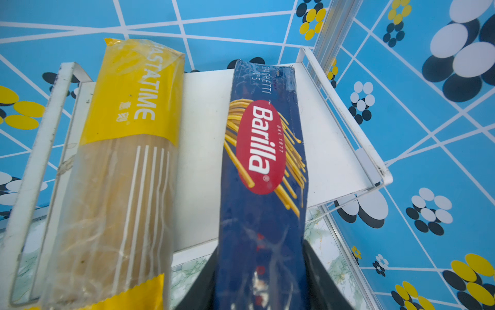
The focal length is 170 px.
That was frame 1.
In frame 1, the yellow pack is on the left.
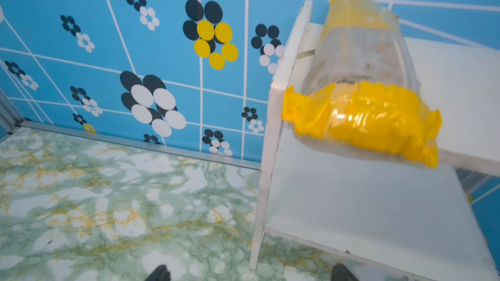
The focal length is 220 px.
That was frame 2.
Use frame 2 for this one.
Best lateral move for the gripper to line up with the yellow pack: right.
